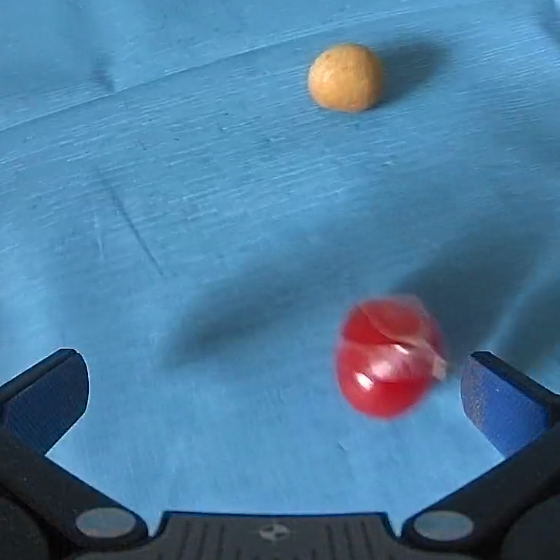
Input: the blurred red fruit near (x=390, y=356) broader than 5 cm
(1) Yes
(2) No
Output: (2) No
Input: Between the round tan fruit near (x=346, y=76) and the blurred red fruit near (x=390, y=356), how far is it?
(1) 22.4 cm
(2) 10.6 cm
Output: (2) 10.6 cm
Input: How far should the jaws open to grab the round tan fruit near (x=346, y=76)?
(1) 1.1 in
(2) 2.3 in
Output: (1) 1.1 in
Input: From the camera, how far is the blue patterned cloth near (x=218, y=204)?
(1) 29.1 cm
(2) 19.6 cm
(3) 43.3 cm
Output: (2) 19.6 cm
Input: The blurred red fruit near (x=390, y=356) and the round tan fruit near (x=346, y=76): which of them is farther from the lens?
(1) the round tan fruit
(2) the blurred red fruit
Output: (1) the round tan fruit
